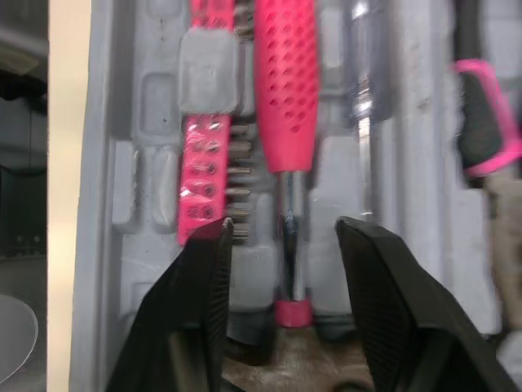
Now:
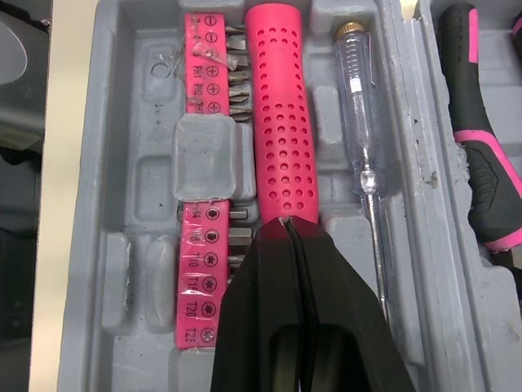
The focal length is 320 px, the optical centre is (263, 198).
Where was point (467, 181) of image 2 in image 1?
[459, 109]
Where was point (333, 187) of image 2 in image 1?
[331, 112]
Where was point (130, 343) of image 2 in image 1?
[137, 241]
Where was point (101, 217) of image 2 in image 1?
[109, 126]
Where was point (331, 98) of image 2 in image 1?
[335, 22]
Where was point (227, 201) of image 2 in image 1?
[228, 115]
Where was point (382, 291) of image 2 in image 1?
[366, 206]
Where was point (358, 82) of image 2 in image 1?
[362, 7]
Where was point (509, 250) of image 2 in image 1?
[487, 175]
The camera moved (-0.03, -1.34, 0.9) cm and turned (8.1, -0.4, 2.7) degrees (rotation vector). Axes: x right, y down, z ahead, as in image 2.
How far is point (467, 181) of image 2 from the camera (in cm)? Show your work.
Match in image 1: (459, 109)
Lens distortion: small
With the camera's turn undone = (459, 109) rotated by (-8.1, 0.4, -2.7) degrees = (453, 147)
Shift in y = 147 - 181 = -34 px
Pixels from centre = 147 - 198 = -51 px
Depth = (focal length * move down - pixels from centre * move ahead) / shift = (320 * (-1.34) - (-51) * 0.9) / (-34) = (-428.8 - (-45.9)) / (-34) = -382.9 / (-34) = 11.3 cm
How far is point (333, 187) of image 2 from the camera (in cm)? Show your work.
Match in image 1: (331, 112)
Lens distortion: small
With the camera's turn undone = (331, 112) rotated by (-8.1, 0.4, -2.7) degrees = (328, 156)
Shift in y = 156 - 187 = -31 px
Pixels from centre = 156 - 198 = -42 px
Depth = (focal length * move down - pixels from centre * move ahead) / shift = (320 * (-1.34) - (-42) * 0.9) / (-31) = (-428.8 - (-37.8)) / (-31) = -391 / (-31) = 12.6 cm
